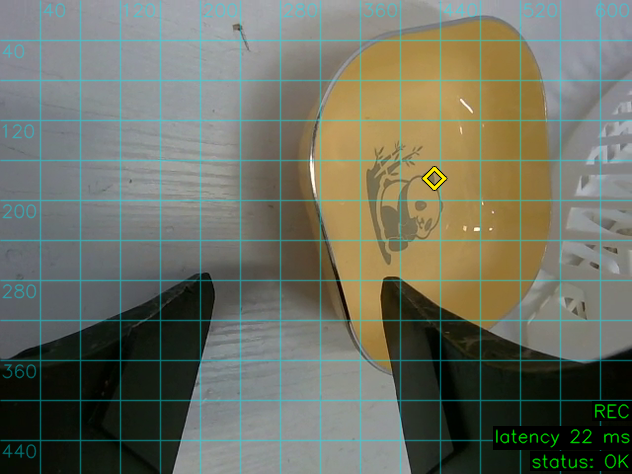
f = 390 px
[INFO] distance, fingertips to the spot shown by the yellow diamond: 10 centimeters
